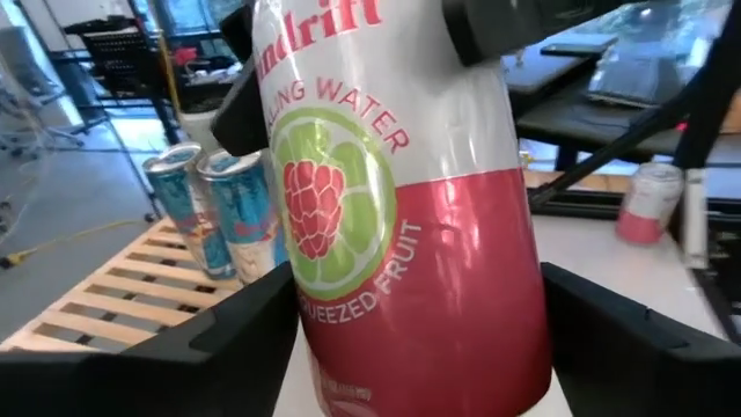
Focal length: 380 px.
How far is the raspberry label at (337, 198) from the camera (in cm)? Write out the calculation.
Physical size: about 3.8 cm
Opposite edges: (323, 108), (352, 291)
Size in pixels = sqrt((352 - 323)^2 + (291 - 108)^2) = 185 px
Depth = focal length * physical size / size in pixels = 380 * 3.8 / 185 = 7.8 cm
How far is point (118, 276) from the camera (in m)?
0.41
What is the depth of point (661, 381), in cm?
5.9
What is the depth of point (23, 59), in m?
3.43
